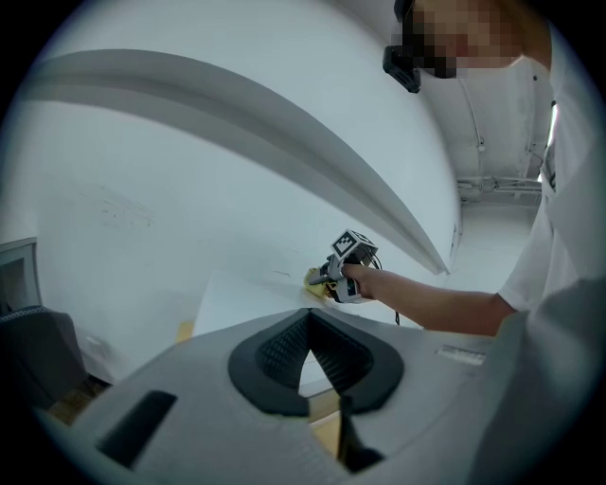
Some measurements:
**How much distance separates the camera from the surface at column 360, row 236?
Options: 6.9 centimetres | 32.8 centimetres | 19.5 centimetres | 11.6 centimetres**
32.8 centimetres

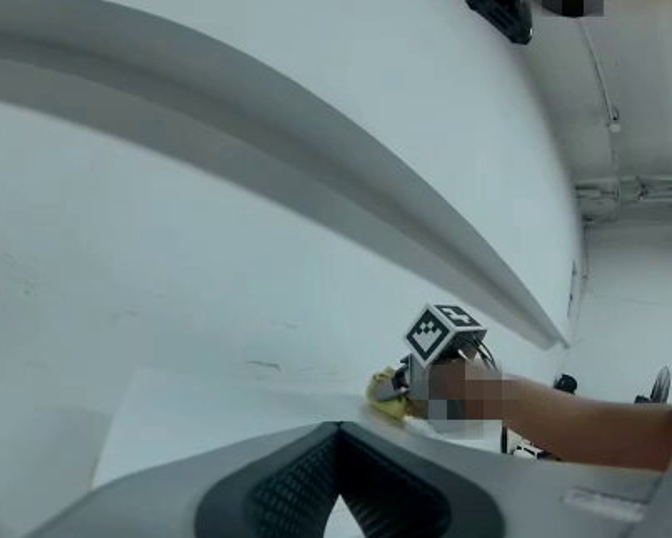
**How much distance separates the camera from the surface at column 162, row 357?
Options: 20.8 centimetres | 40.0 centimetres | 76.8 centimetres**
40.0 centimetres

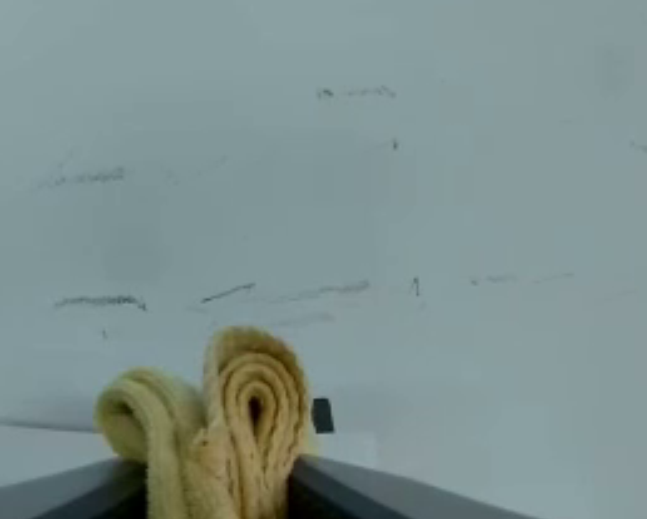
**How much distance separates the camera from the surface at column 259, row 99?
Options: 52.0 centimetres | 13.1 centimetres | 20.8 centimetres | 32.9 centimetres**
20.8 centimetres

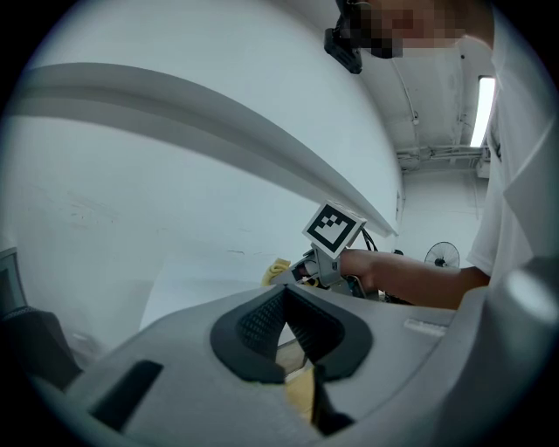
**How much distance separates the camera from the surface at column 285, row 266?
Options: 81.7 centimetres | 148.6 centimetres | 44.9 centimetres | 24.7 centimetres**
24.7 centimetres

